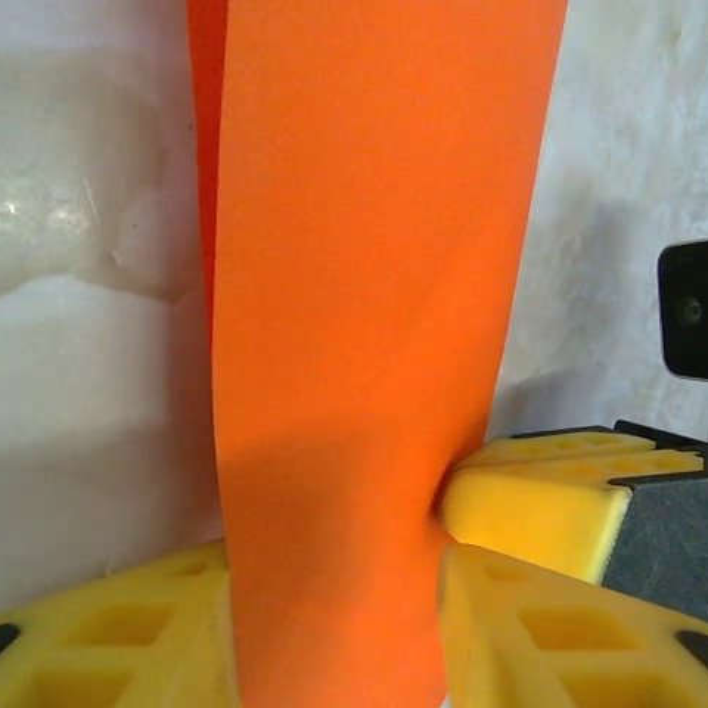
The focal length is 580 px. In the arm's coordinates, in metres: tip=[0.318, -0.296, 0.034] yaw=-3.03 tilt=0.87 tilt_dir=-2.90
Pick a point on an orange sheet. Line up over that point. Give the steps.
Orange sheet: at (382, 124)
Spot straight below the gripper: (292, 539)
Offset right in the picture ≈ 0.018 m
Offset up in the picture ≈ 0.067 m
Picture right, in the arm's axes = (cos(yaw), sin(yaw)) = (cos(-3.03), sin(-3.03)) = (-0.994, -0.111)
Picture up, in the arm's axes = (-sin(yaw), cos(yaw)) = (0.111, -0.994)
Move = offset right · picture right + offset up · picture up = 0.018 · (-0.994, -0.111) + 0.067 · (0.111, -0.994) = (-0.010, -0.069) m
New position = tip + move = (0.318, -0.296) + (-0.010, -0.069) = (0.308, -0.365) m
Distance to move = √((-0.010)² + (-0.069)²) = 0.070 m
Lined up before the move (within 0.02 m)? 0.070 ≥ 0.02, so no
